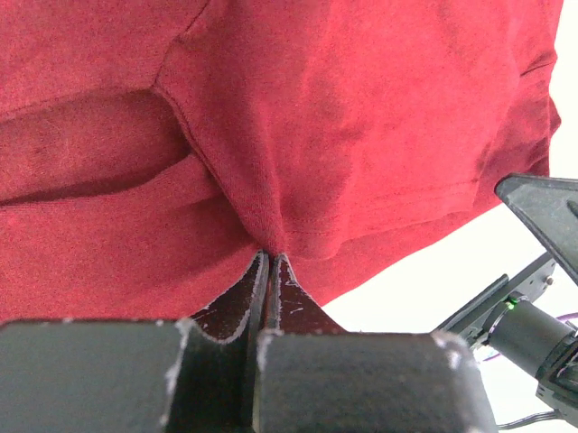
between point (480, 246) and point (133, 97) which is further from camera
Reply in plain English. Answer: Point (480, 246) is more distant.
Okay, how far behind point (307, 147) does point (554, 341) sit? Reply in plain English. Answer: About 16.6 centimetres.
From this vantage point, how far off is point (433, 251)? Reply in plain English. Answer: I'd say 26.4 centimetres.
